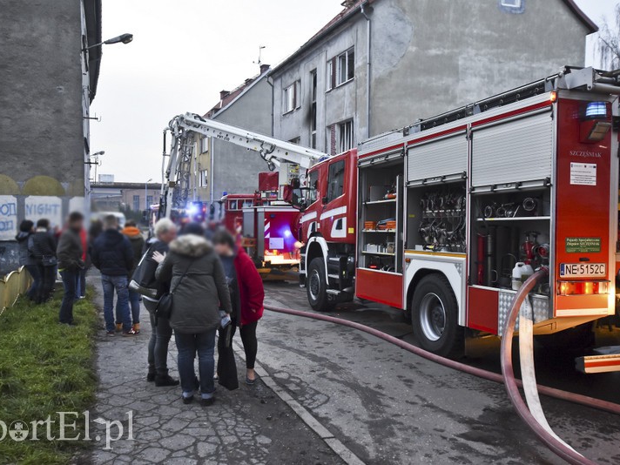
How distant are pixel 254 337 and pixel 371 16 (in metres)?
15.9

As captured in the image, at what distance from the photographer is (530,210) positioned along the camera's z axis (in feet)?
19.0

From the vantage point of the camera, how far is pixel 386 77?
19128 mm

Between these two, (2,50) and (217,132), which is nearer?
(2,50)

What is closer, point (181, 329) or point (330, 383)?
point (181, 329)

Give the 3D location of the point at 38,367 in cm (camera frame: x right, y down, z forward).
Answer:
(-275, 136, 563)

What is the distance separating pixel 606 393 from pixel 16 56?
20.4 ft

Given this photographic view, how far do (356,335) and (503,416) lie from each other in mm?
3716

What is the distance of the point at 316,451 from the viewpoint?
4.23 metres

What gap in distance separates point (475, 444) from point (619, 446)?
114cm

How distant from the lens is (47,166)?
1.64 metres

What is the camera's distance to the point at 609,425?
15.9 feet

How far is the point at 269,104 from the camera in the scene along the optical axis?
35700 millimetres

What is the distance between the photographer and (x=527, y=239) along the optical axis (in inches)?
236

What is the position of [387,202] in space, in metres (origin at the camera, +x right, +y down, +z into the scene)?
(1.20, -0.47, 8.60)

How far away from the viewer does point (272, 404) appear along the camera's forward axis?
5.27 meters

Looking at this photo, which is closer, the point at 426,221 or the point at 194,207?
the point at 194,207

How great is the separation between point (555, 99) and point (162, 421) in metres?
4.68

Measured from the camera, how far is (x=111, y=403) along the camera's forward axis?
5.08 metres

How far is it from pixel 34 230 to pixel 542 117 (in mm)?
5271

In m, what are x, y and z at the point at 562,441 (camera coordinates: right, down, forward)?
(1.91, 1.58, 4.20)

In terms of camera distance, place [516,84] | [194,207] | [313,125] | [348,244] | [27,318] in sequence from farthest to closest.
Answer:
[313,125], [516,84], [348,244], [27,318], [194,207]

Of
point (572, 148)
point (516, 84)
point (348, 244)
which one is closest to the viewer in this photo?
point (572, 148)
